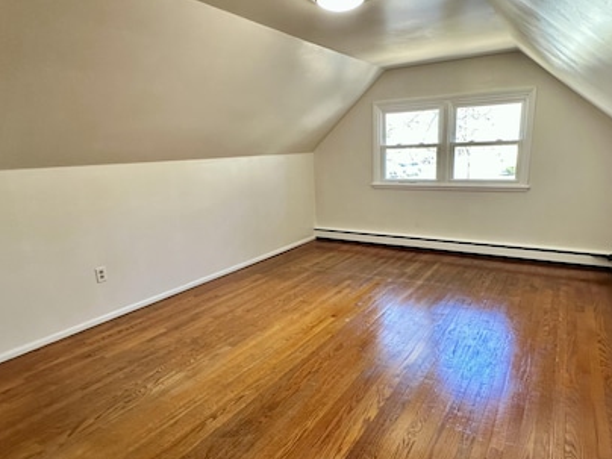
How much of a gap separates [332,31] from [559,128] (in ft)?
8.54

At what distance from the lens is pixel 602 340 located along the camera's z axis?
107 inches

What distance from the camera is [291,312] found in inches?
136

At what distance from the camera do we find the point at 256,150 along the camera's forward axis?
4.84 meters

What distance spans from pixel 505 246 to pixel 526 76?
1788 mm

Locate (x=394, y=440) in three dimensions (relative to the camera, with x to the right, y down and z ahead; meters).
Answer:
(0.42, 0.99, 1.89)

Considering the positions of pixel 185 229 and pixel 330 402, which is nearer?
pixel 330 402

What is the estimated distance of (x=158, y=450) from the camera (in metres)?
1.92

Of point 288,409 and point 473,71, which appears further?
point 473,71

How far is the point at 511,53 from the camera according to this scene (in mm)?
4333

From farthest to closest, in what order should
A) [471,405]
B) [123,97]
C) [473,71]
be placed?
[473,71]
[123,97]
[471,405]

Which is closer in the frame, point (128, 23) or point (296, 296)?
point (128, 23)

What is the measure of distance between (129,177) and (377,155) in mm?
3020

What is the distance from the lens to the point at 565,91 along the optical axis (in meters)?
4.14

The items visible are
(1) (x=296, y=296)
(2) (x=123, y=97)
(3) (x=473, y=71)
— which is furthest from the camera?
(3) (x=473, y=71)

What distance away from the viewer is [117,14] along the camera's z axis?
225 cm

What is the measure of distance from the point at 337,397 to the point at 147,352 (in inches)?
55.6

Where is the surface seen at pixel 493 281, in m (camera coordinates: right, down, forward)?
(1.83, 0.51, 3.97)

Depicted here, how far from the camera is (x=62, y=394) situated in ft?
7.97

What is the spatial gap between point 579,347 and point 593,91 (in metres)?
1.80

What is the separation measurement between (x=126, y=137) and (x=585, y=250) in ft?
14.5

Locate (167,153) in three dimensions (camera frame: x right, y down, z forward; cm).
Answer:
(-121, -65, 381)

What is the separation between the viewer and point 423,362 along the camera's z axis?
8.37 ft
